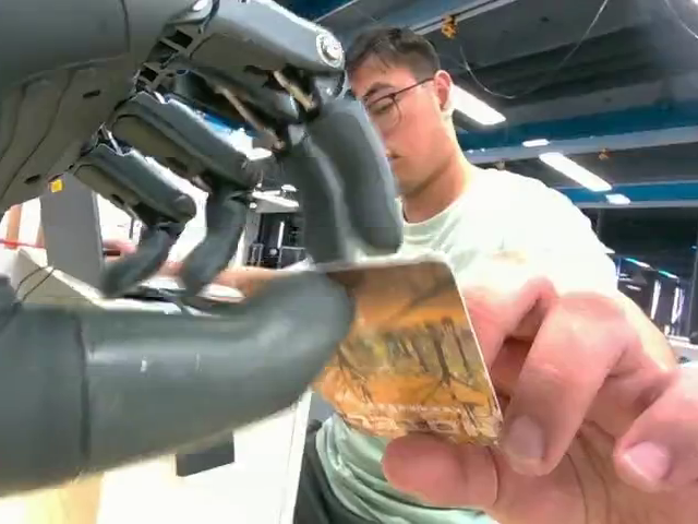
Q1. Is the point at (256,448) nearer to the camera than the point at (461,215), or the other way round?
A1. Going with the point at (256,448).

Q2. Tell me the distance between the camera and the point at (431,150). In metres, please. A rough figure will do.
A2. Roughly 0.65 m from the viewpoint.

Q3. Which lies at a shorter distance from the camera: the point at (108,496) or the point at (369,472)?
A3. Pretty sure it's the point at (108,496).

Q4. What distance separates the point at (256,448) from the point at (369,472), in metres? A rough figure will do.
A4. Approximately 0.28 m.

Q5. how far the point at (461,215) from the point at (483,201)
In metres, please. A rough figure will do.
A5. Somewhere around 0.03 m.

